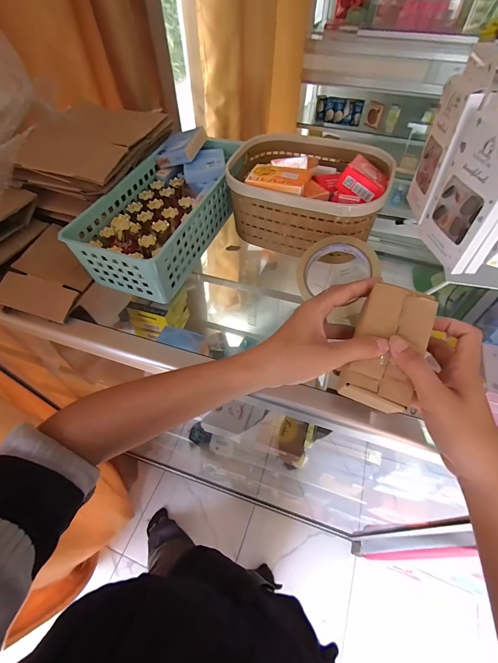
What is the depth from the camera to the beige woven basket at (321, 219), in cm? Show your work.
Edge pixels: (225, 177), (394, 177)
Real size across the line of sight ≈ 24.7 cm
Apparent size = 394 - 225 = 169 px
Focal length ≈ 310 px
Depth = focal length · real size / apparent size = 310 · 24.7 / 169 = 45.3 cm
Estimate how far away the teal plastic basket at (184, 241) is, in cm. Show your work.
Edge pixels: (97, 281), (224, 173)
Real size across the line of sight ≈ 24.8 cm
Apparent size = √((224 - 97)² + (281 - 173)²) = 167 px
Depth = focal length · real size / apparent size = 310 · 24.8 / 167 = 46.0 cm
